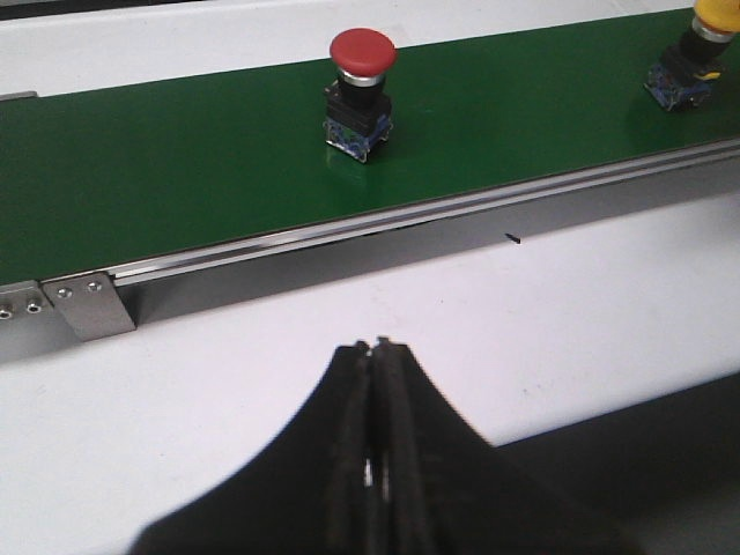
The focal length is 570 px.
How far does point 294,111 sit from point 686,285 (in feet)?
1.02

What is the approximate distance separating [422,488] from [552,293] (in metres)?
0.36

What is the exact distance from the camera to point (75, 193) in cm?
34.1

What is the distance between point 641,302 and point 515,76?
0.626 ft

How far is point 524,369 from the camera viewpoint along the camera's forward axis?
37.4 centimetres

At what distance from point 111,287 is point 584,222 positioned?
0.34m

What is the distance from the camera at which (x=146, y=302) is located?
0.38 m

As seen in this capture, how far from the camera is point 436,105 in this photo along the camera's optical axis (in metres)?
0.41

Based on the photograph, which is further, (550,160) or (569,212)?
(569,212)

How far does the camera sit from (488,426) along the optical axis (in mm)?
351

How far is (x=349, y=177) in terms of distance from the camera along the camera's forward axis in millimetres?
364

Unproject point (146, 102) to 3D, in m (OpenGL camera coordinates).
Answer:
(-0.154, 0.102, -0.390)

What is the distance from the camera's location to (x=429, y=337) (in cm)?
38.2

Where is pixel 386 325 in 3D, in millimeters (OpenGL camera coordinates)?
(11, -50, -385)

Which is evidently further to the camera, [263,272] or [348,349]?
[263,272]

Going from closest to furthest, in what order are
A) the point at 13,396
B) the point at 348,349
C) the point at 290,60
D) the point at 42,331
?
the point at 348,349 < the point at 13,396 < the point at 42,331 < the point at 290,60

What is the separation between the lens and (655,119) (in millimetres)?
414

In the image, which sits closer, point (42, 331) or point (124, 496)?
point (124, 496)

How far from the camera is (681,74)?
398mm

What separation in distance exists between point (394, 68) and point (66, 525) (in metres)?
0.36

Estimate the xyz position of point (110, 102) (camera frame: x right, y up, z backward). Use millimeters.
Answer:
(-177, 101, -388)

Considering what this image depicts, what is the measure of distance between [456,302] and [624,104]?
194mm

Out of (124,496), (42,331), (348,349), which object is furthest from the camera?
(42,331)
